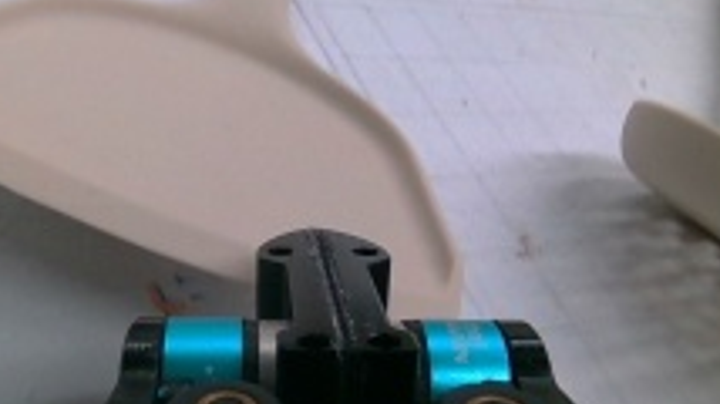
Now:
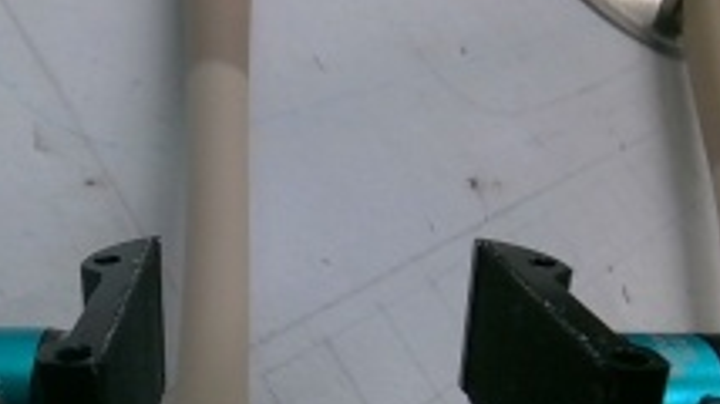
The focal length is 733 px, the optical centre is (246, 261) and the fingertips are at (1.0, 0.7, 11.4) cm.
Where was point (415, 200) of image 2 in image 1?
out of view
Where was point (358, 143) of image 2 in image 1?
out of view
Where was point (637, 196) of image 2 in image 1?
[673, 44]
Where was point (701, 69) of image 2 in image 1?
out of view
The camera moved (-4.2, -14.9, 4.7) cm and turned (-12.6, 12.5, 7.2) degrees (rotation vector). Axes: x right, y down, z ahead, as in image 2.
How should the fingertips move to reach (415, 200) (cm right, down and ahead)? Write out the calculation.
Same point in image 1: out of view, so can't triangulate
Depth ≈ 20.1 cm
Right of the camera = (x - centre x) × depth / focal length = (415 - 246) × 20.1 / 733 = 4.6 cm
Down from the camera = (y - centre y) × depth / focal length = (200 - 261) × 20.1 / 733 = -1.7 cm
From the fingertips = (right, down, depth) - fingertips = (4.6, -1.7, 20.1) - (1.0, 0.7, 11.4) = (3.6, -2.4, 8.7) cm
Between the fingers? no
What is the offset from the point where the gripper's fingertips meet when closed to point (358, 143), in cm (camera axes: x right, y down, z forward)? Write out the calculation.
Same point in image 1: out of view, so can't triangulate
Depth ≈ 20.2 cm
Right of the camera = (x - centre x) × depth / focal length = (358 - 246) × 20.2 / 733 = 3.1 cm
Down from the camera = (y - centre y) × depth / focal length = (143 - 261) × 20.2 / 733 = -3.3 cm
From the fingertips = (right, down, depth) - fingertips = (3.1, -3.3, 20.2) - (1.0, 0.7, 11.4) = (2.1, -4.0, 8.8) cm
Between the fingers? no
